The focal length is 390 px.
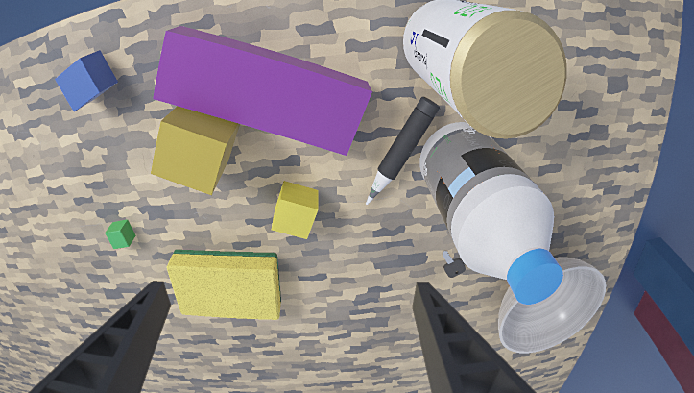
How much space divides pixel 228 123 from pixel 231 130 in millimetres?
11

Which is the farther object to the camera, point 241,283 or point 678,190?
point 678,190

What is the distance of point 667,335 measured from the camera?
1.43 m

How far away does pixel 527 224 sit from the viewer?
8.01 inches

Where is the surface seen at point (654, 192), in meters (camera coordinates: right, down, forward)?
(1.334, -0.010, 1.316)

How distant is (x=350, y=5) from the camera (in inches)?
10.12

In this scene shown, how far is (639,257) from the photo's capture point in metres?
1.51

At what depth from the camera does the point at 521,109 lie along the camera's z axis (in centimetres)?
17.7

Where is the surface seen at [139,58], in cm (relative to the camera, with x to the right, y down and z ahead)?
(-16.3, -10.9, 26.3)

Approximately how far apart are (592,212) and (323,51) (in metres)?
0.33

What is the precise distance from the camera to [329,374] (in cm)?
47.4

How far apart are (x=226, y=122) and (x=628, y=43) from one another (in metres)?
0.36

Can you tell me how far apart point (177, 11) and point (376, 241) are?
0.871ft

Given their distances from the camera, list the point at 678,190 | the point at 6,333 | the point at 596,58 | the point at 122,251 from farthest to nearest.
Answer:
the point at 678,190 > the point at 6,333 > the point at 122,251 > the point at 596,58

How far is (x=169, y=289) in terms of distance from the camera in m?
0.39

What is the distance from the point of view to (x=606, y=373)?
2.07 m

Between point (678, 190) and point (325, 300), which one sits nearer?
point (325, 300)
